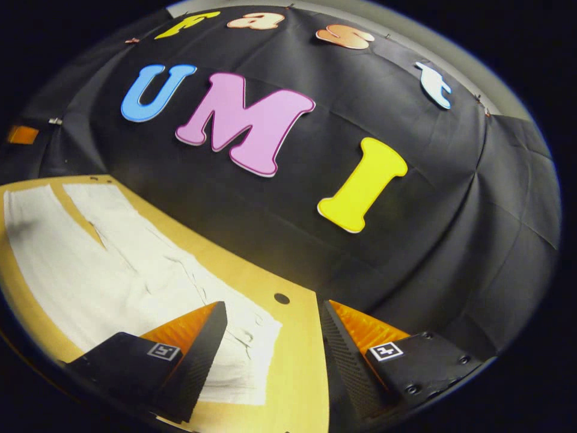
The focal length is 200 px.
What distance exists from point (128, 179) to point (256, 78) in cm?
64.7

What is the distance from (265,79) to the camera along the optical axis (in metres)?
0.434

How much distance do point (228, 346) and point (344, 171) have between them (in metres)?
0.551

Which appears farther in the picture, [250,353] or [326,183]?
[326,183]

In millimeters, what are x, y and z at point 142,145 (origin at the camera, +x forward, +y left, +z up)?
(514, 530, 304)

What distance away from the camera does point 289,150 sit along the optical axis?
19.82 inches

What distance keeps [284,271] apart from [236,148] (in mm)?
486

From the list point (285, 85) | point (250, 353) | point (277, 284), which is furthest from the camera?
point (277, 284)

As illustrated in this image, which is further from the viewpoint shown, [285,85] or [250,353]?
[285,85]

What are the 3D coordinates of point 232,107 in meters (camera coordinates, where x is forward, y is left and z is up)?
(0.456, 0.154, 0.357)

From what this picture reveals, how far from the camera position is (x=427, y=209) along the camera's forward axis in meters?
0.537

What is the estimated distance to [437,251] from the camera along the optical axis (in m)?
0.517

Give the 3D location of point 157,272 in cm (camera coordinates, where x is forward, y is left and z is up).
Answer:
(34.9, 29.7, -14.4)

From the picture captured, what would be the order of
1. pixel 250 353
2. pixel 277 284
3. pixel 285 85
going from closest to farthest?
pixel 250 353 → pixel 285 85 → pixel 277 284

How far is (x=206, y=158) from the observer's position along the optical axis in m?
0.519

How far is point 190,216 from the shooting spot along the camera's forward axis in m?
0.607

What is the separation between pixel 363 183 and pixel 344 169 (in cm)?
7.3

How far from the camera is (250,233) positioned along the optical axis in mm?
609

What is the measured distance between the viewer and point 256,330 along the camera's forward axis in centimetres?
33.4

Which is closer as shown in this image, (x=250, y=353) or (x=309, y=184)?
(x=250, y=353)

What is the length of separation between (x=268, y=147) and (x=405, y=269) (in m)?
0.671

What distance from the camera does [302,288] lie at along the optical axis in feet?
2.235

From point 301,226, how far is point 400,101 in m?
0.594
